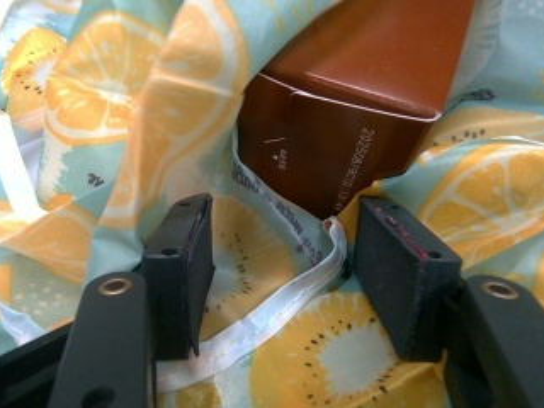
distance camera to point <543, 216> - 98 mm
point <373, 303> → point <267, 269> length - 27 mm
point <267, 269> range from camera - 96 mm
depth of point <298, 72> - 92 mm
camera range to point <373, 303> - 88 mm
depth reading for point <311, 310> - 89 mm
